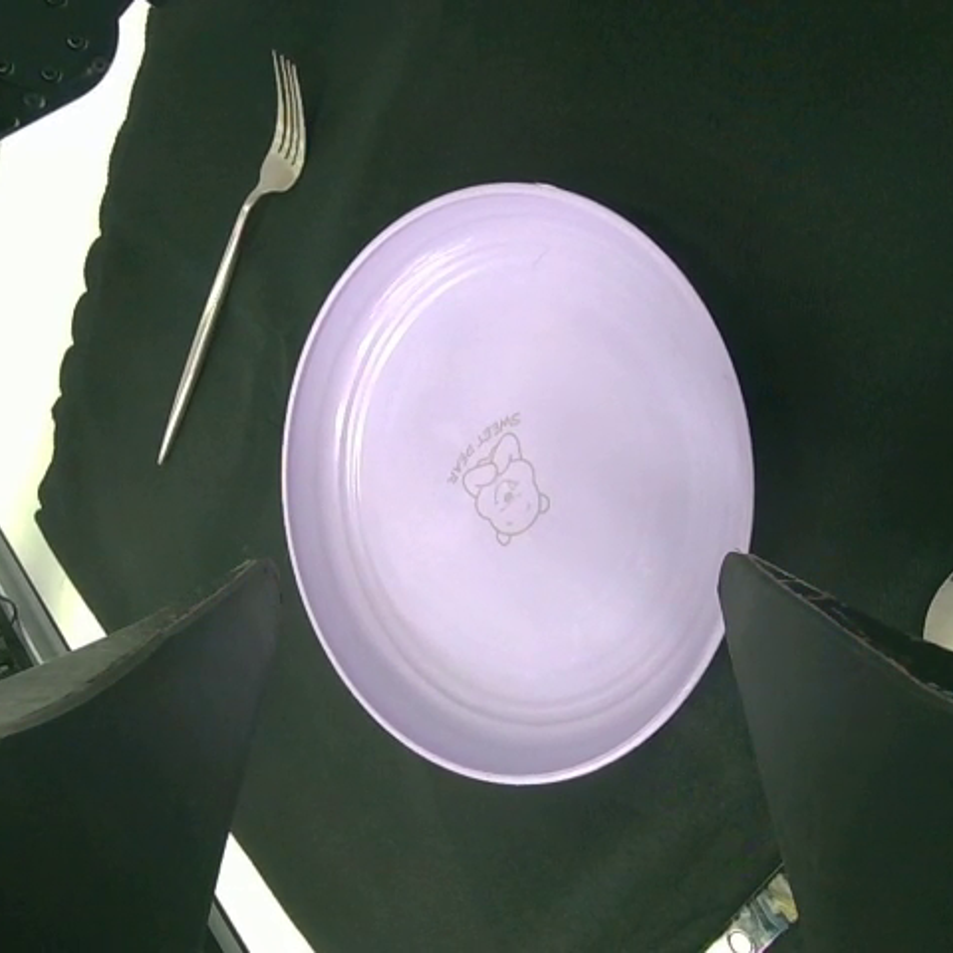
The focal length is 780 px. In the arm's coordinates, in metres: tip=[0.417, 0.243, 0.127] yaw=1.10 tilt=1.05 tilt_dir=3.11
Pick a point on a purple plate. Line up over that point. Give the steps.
Purple plate: at (517, 467)
Where the gripper would land: (700, 552)
Gap right in the image ~ -0.071 m
Gap up in the image ~ 0.027 m
Image right, in the arm's axes = (cos(yaw), sin(yaw)) = (cos(1.10), sin(1.10)) = (0.454, 0.891)
Image up, in the arm's axes = (-sin(yaw), cos(yaw)) = (-0.891, 0.454)
Move = gap right * image right + gap up * image up = -0.071 * (0.454, 0.891) + 0.027 * (-0.891, 0.454) = (-0.056, -0.051) m
Goal = tip + move = (0.417, 0.243) + (-0.056, -0.051) = (0.361, 0.192) m
Distance to move = sqrt((-0.056)**2 + (-0.051)**2) = 0.076 m
Already lined up (within 0.02 m)? 0.076 >= 0.02, so no
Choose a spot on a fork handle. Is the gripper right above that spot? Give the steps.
Fork handle: at (205, 332)
Where the gripper would land: (700, 552)
Gap right in the image ~ -0.270 m
Gap up in the image ~ 0.103 m
Image right, in the arm's axes = (cos(yaw), sin(yaw)) = (cos(1.10), sin(1.10)) = (0.454, 0.891)
Image up, in the arm's axes = (-sin(yaw), cos(yaw)) = (-0.891, 0.454)
Move = gap right * image right + gap up * image up = -0.270 * (0.454, 0.891) + 0.103 * (-0.891, 0.454) = (-0.214, -0.194) m
Goal = tip + move = (0.417, 0.243) + (-0.214, -0.194) = (0.203, 0.049) m
Distance to move = sqrt((-0.214)**2 + (-0.194)**2) = 0.289 m
Lined up (within 0.02 m)? 0.289 >= 0.02, so no
